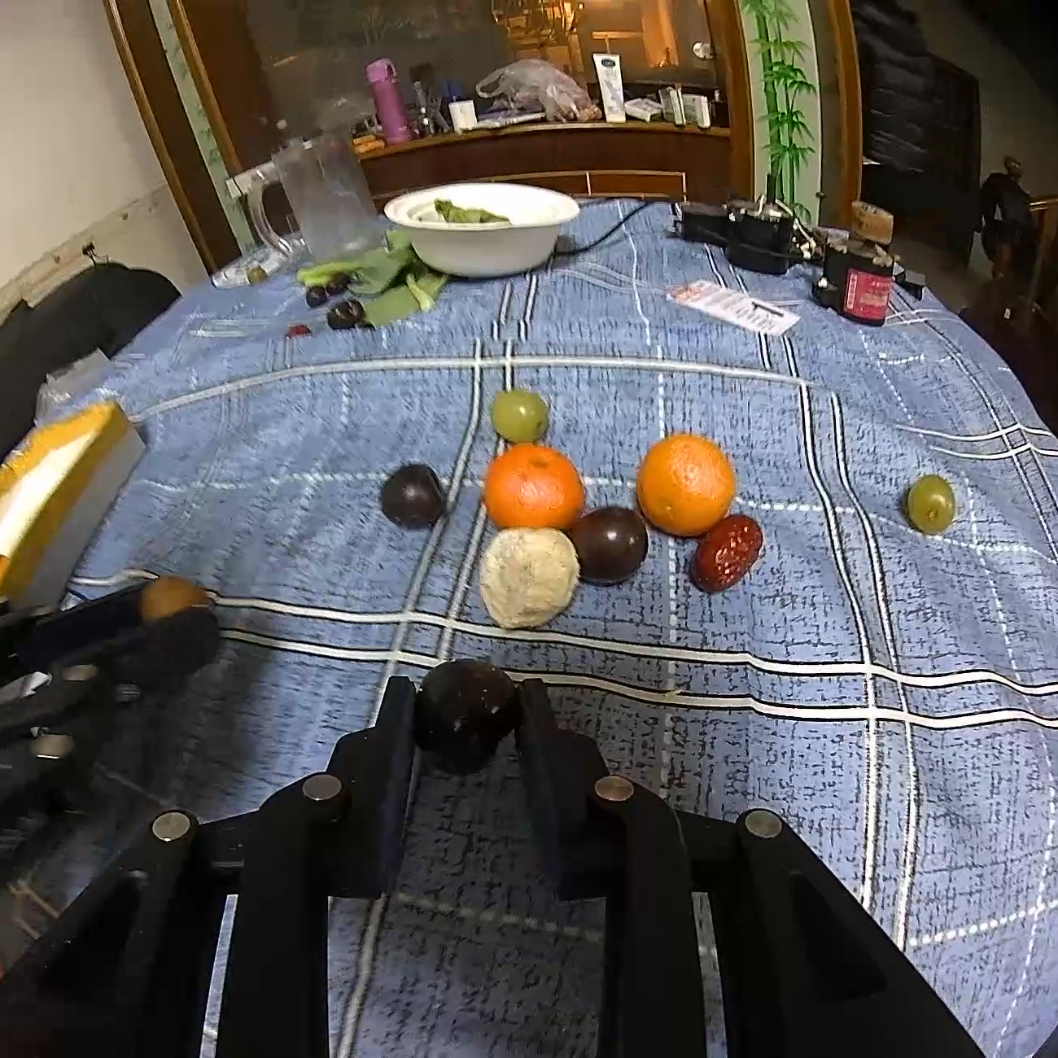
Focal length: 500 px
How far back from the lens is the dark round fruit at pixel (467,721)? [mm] ~105 mm
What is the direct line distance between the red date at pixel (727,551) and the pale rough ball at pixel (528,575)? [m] ~0.065 m
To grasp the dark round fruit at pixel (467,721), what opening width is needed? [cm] ~2.3 cm
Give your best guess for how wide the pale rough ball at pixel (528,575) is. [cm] ~3.2 cm
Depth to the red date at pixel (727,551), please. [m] ~0.141 m
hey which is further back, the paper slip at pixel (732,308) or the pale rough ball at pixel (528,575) the paper slip
